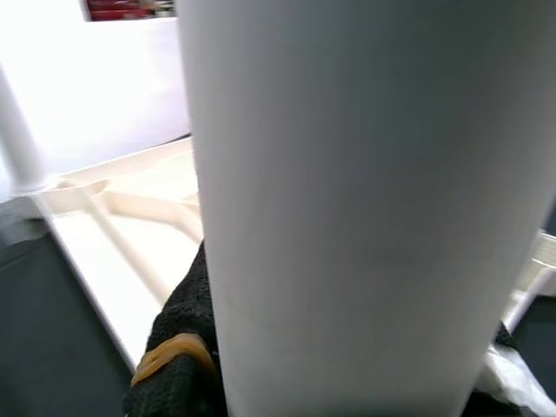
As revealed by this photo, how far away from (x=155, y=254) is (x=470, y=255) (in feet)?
0.975

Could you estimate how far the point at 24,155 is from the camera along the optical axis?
1.297 feet

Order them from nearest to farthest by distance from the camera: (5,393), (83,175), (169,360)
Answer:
(169,360), (5,393), (83,175)

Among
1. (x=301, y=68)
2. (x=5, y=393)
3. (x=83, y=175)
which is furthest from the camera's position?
(x=83, y=175)

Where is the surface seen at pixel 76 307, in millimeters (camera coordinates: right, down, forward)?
(-155, 80, 268)

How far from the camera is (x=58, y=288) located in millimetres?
285

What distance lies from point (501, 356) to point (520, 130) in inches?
1.79

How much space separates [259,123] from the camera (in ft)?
0.140

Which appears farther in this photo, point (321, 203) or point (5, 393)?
point (5, 393)

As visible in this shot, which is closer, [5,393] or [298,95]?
[298,95]

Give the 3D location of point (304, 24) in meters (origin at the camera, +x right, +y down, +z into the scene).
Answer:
(0.003, -0.018, 0.036)

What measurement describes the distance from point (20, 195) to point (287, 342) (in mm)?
411

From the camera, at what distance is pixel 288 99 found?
0.130 feet

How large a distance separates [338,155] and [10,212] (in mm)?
428

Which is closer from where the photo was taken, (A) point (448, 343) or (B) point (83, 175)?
(A) point (448, 343)

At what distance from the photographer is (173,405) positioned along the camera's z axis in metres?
0.056

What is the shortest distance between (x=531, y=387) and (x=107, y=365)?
0.240 meters

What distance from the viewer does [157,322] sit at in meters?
0.064

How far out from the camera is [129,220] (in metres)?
0.353

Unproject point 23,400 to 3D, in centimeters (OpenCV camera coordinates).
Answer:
(-15.3, 11.9, 21.1)

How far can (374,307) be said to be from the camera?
0.050 meters

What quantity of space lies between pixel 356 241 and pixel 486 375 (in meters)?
0.042

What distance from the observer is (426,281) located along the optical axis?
0.048 meters
